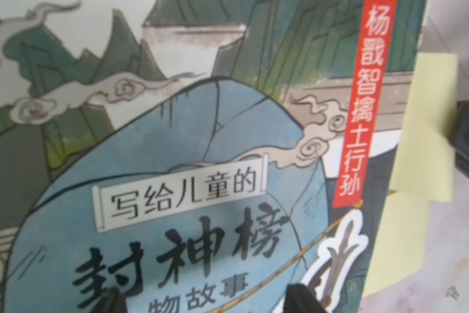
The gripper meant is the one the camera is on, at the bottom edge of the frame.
Q1. Right or left: which way to slide the gripper toward the picture book at (153, 150)?
A1. I'd say left.

Q2. In image space from the wrist cam, does the gripper go up or down toward the picture book at (153, 150)?
A2. Up in the wrist-cam view.

